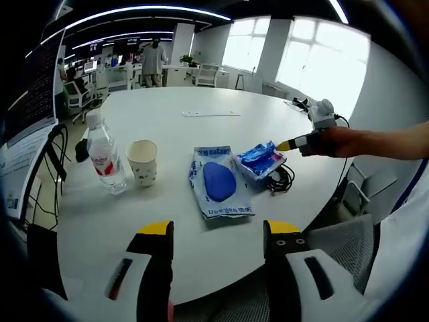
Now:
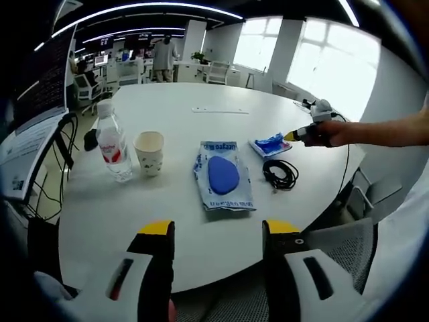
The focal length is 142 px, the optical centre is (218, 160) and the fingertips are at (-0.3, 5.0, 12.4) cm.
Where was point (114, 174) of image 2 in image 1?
[108, 186]
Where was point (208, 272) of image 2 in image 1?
[210, 280]
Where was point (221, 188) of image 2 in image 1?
[218, 195]
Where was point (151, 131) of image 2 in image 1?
[143, 140]
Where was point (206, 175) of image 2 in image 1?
[201, 182]
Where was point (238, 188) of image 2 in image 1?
[236, 193]
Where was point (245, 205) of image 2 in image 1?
[244, 211]
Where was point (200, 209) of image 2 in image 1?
[199, 218]
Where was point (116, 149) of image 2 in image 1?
[109, 161]
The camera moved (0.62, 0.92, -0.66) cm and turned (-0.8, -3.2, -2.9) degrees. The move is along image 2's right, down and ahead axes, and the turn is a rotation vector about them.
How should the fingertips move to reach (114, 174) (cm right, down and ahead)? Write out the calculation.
In image 1: (108, 186)
Lens distortion: too large to triangulate
Estimated depth ~ 23.6 cm
Right of the camera ~ -21.9 cm
Down from the camera ~ 2.9 cm
Offset = (right, down, depth) - fingertips = (-21.9, 2.9, 23.6) - (-0.3, 5.0, 12.4) = (-21.6, -2.1, 11.2) cm
Would the fingertips close on that exact spot? no
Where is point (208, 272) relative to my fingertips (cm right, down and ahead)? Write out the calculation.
In image 1: (210, 280)
Lens distortion: too large to triangulate
Estimated depth ~ 17.4 cm
Right of the camera ~ -1.7 cm
Down from the camera ~ 18.1 cm
Offset = (right, down, depth) - fingertips = (-1.7, 18.1, 17.4) - (-0.3, 5.0, 12.4) = (-1.4, 13.1, 5.0) cm
Would the fingertips close on that exact spot? no
